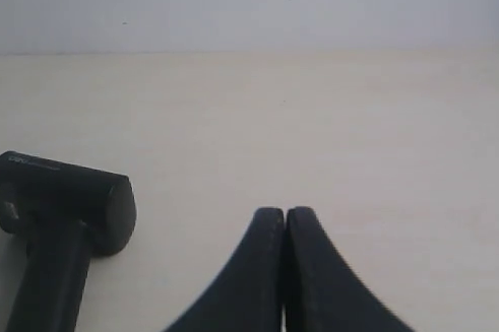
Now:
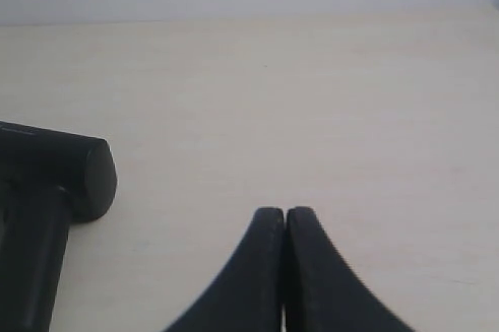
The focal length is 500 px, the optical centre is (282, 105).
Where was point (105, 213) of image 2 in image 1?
[124, 247]
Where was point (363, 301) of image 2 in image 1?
on the gripper
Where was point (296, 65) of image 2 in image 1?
[313, 101]
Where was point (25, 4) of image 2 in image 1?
[53, 35]
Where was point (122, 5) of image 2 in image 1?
[145, 38]
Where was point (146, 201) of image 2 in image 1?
[164, 236]
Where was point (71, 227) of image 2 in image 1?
[92, 261]
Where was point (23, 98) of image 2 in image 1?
[48, 129]
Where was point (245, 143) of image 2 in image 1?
[262, 180]
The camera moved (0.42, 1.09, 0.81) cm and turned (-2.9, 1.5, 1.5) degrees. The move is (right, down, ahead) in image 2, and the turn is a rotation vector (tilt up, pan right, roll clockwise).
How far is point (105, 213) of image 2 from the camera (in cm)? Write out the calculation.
In image 1: (124, 247)
Lens distortion: small
Without the rotation = (124, 247) rotated by (2.9, -1.5, -1.5) degrees = (115, 225)
Shift in y = 225 - 213 = 12 px
Pixels from centre = 225 - 105 = 120 px
Depth = (focal length * move down - pixels from centre * move ahead) / shift = (500 * 1.09 - 120 * 0.81) / 12 = (545 - 97.2) / 12 = 447.8 / 12 = 37.3 cm
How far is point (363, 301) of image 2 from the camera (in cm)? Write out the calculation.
In image 1: it moves with the camera, so can't triangulate
Depth by eye ~ 7.8 cm
